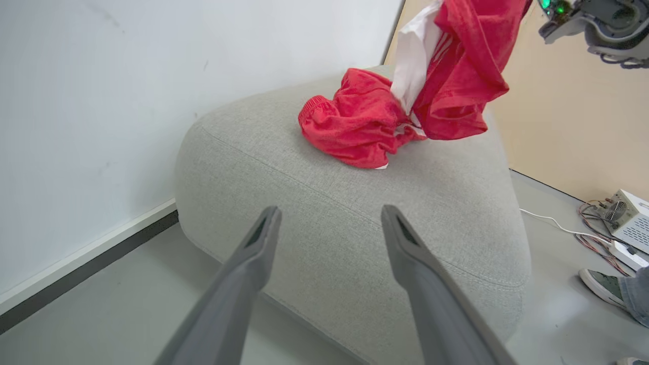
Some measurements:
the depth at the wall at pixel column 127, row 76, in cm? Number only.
37.3
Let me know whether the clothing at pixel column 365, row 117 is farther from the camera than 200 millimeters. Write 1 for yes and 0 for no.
1
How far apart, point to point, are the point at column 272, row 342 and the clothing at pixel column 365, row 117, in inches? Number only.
16.7
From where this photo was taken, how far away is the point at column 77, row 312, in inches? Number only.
16.2
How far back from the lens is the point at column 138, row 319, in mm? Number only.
429
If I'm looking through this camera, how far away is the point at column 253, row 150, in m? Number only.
0.344
